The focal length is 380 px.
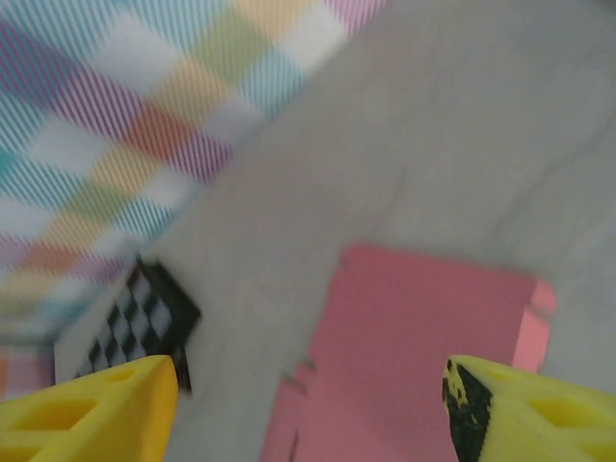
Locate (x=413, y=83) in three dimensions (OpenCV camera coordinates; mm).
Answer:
(139, -188, 475)

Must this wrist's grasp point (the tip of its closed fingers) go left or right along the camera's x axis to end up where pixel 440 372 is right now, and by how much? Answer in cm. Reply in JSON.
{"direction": "right", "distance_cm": 12.9}

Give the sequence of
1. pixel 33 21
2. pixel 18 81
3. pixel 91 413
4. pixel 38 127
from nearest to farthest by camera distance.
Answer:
pixel 91 413 < pixel 33 21 < pixel 18 81 < pixel 38 127

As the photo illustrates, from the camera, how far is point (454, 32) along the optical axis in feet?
1.505

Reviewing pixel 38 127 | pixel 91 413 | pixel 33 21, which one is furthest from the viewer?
pixel 38 127

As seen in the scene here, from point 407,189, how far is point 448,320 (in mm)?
158

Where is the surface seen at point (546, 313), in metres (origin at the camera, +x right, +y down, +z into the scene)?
(0.216, 0.072, 0.334)

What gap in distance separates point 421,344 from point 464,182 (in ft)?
0.582

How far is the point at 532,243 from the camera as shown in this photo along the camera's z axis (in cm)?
35.3

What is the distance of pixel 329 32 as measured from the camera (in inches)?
21.63

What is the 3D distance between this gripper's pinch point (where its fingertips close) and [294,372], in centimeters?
40.6

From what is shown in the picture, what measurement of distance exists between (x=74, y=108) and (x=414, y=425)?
0.565 m

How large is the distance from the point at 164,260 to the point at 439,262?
50.3 centimetres

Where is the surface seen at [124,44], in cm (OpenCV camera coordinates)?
(-22.2, -23.3, 46.5)

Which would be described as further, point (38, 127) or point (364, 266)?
point (38, 127)

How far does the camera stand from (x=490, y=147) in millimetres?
399

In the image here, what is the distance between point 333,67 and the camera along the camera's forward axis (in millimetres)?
565

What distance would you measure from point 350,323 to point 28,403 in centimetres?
39.6

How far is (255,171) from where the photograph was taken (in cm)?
60.9

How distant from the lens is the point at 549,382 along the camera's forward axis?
0.074 metres

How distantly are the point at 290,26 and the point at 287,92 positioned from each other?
0.104 meters

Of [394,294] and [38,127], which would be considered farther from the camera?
[38,127]

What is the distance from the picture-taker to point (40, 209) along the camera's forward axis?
613 millimetres

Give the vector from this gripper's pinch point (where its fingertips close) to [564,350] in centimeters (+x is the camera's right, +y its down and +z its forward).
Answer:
(22.1, 6.6, 22.7)

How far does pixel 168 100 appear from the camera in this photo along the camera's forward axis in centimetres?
54.4

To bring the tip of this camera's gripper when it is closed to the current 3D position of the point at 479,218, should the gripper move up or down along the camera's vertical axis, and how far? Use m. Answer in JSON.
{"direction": "up", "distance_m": 0.049}

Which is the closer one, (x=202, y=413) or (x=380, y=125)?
(x=380, y=125)
